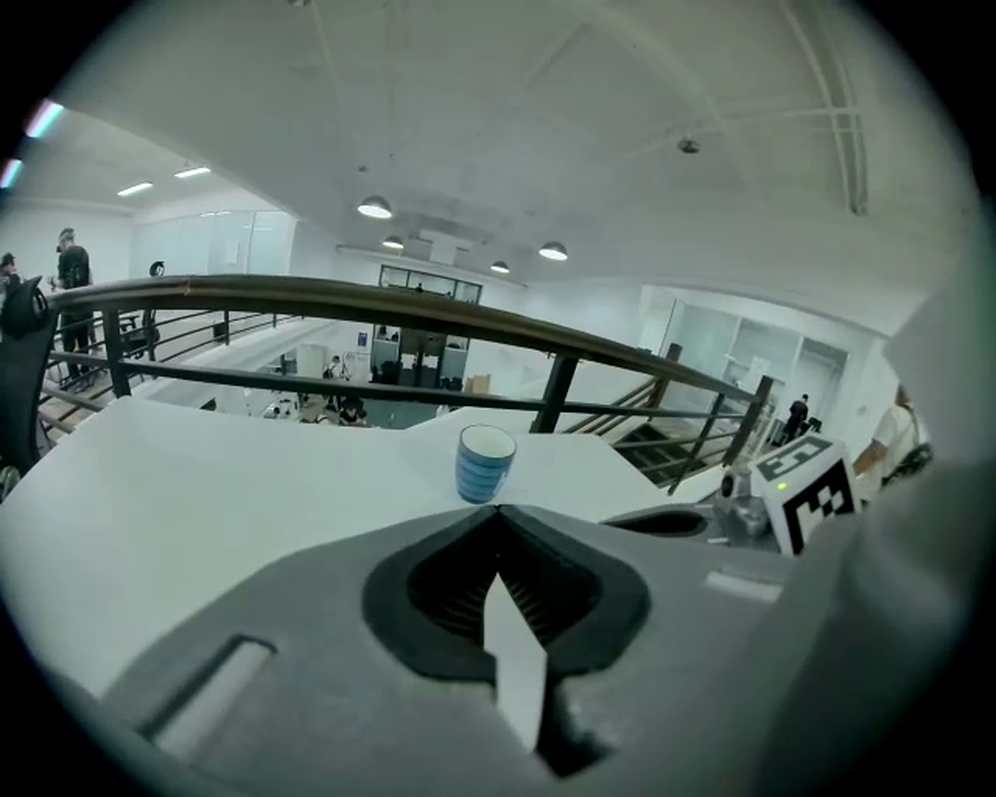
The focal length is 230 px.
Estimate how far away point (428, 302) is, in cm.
45.3
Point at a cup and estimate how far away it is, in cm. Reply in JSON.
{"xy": [483, 464], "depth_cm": 28.3}
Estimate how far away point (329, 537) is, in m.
0.21
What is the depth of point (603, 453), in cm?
53.6
